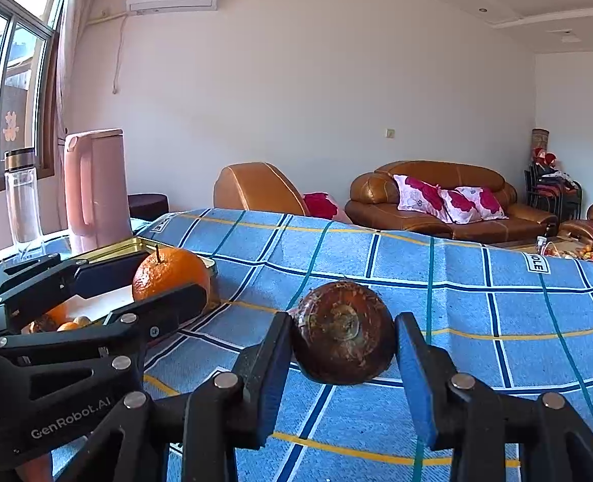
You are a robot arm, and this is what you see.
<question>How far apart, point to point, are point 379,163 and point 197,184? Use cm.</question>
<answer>167.1 cm</answer>
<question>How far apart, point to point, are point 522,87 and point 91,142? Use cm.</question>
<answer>463.7 cm</answer>
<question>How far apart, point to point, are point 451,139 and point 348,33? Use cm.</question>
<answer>156.9 cm</answer>
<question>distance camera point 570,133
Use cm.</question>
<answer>269.3 cm</answer>
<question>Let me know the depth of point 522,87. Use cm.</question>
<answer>301.7 cm</answer>
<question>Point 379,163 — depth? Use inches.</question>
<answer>111.6 in</answer>
